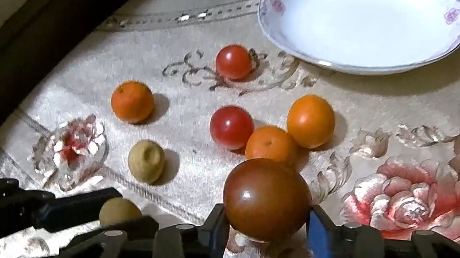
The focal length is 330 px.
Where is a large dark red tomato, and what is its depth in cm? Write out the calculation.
Position in the image: (266, 195)
Edges: (223, 199), (311, 199)
Apparent size = 311 - 223 = 88 px
Actual size ~ 3.6 cm
Depth = focal length * actual size / apparent size = 330 * 3.6 / 88 = 13.5 cm
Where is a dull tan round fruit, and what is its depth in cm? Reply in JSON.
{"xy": [146, 157], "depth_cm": 20.1}
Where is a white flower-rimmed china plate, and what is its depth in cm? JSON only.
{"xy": [357, 16], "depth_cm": 27.8}
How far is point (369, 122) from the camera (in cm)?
21.4
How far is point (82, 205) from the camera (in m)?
0.158
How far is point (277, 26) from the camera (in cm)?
26.2
